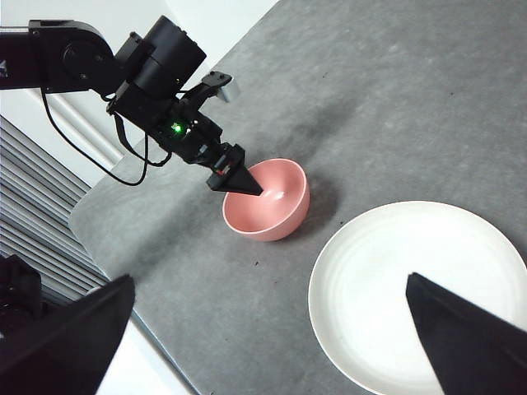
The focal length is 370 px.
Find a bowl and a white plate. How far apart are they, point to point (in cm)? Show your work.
Bowl: pixel (268, 217), depth ≈ 51.5 cm
White plate: pixel (441, 242), depth ≈ 38.8 cm
Gap across the image ≈ 18.2 cm
Depth gap = 51.5 - 38.8 = 12.7 cm
Distance = √(gap across the image² + depth gap²) = √(18.2² + 12.7²) = 22.2 cm
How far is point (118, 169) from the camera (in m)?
0.797
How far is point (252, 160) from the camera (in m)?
0.619
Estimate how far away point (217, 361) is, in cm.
42.7
